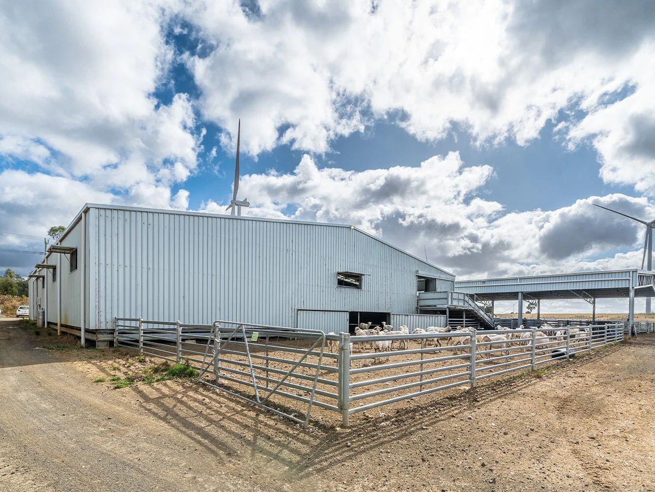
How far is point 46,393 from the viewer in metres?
8.08

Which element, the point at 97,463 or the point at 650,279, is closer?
the point at 97,463

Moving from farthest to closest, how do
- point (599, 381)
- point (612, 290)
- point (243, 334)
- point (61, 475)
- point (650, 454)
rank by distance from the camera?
point (612, 290)
point (599, 381)
point (243, 334)
point (650, 454)
point (61, 475)

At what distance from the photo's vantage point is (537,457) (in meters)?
5.31

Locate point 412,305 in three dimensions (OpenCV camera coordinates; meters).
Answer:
(5.84, 4.11, 28.02)

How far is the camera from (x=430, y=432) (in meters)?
6.12

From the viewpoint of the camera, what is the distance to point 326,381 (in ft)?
20.4

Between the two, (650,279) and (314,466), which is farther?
(650,279)

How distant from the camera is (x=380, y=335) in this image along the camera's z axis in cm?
684

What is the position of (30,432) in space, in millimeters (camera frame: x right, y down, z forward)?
(-4317, 2710, 5762)

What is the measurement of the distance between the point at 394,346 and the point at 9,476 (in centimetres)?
1337

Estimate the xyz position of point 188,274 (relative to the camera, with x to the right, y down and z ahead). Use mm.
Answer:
(-5965, 1223, 17161)

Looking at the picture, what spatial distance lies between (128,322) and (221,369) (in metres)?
8.79

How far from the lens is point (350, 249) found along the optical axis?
76.9 feet

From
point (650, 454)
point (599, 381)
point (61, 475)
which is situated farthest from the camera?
point (599, 381)

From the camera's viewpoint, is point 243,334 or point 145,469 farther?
point 243,334

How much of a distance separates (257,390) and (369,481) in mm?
3356

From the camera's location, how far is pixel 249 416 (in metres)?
6.71

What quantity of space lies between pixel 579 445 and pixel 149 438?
611cm

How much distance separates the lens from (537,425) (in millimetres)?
6650

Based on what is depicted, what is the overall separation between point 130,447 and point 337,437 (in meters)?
2.77

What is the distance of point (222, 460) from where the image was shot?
4.96m

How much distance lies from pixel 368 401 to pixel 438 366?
5.58 metres
